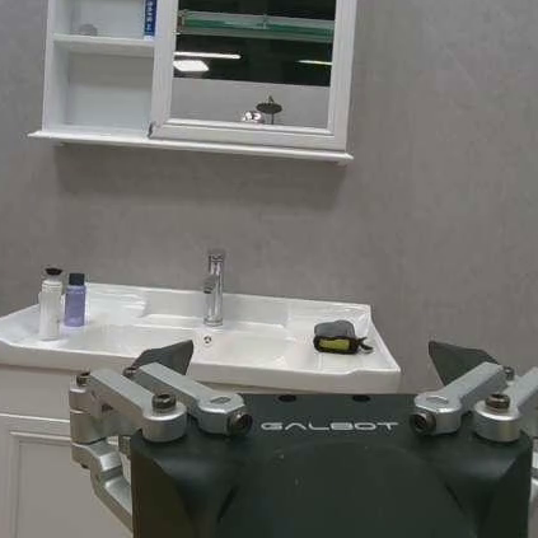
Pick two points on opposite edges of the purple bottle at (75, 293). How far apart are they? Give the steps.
Physical size ≈ 12.3 cm
Opposite edges: (74, 326), (76, 273)
Size in pixels = √((76 − 74)² + (326 − 273)²) = 53 px
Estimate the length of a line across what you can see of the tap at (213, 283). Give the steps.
Physical size ≈ 19.4 cm
Opposite edges: (212, 326), (215, 250)
Size in pixels = √((215 − 212)² + (326 − 250)²) = 76 px
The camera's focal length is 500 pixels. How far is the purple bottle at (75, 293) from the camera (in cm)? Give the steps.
Depth = focal length × physical size / size in pixels = 500 × 12.3 / 53 = 116.0 cm
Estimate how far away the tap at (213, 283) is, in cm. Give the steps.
Depth = focal length × physical size / size in pixels = 500 × 19.4 / 76 = 127.6 cm
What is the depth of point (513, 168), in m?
1.283
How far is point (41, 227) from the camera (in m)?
1.322
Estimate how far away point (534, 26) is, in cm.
125.6
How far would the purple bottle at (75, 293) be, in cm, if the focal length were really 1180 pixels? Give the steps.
Depth = focal length × physical size / size in pixels = 1180 × 12.3 / 53 = 273.8 cm
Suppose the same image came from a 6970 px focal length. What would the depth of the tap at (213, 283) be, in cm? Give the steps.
Depth = focal length × physical size / size in pixels = 6970 × 19.4 / 76 = 1779.2 cm
